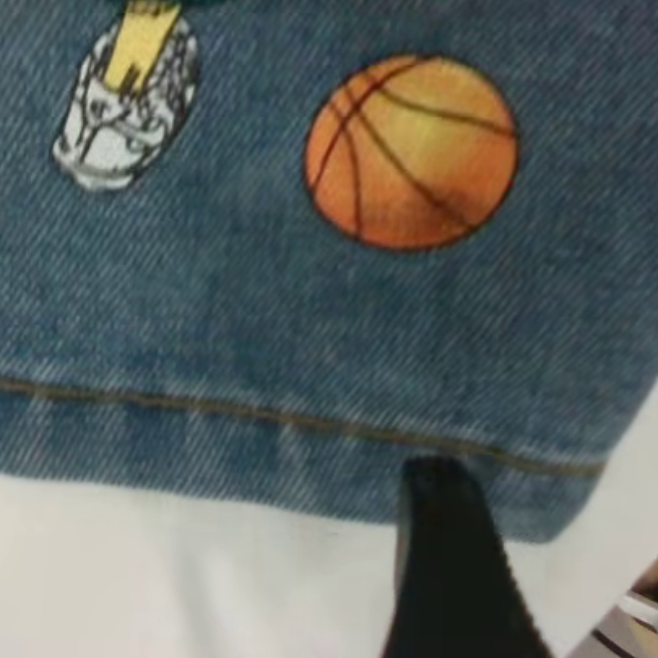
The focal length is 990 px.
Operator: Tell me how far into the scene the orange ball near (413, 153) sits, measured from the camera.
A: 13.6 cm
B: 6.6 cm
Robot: A: 13.6 cm
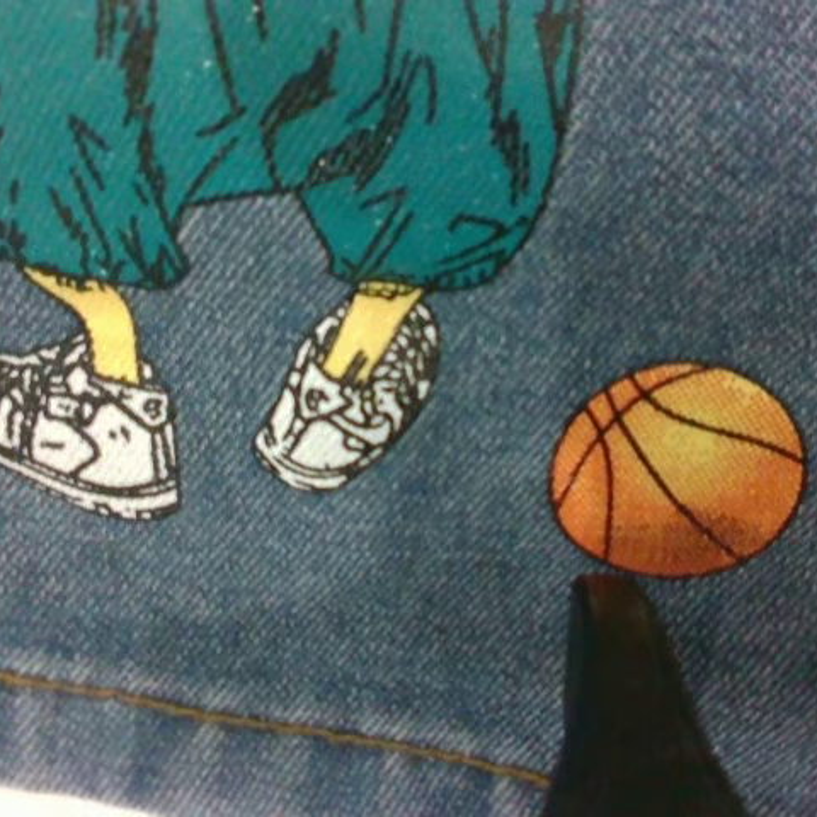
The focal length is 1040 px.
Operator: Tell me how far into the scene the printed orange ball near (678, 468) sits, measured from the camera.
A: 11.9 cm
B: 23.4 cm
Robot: A: 11.9 cm
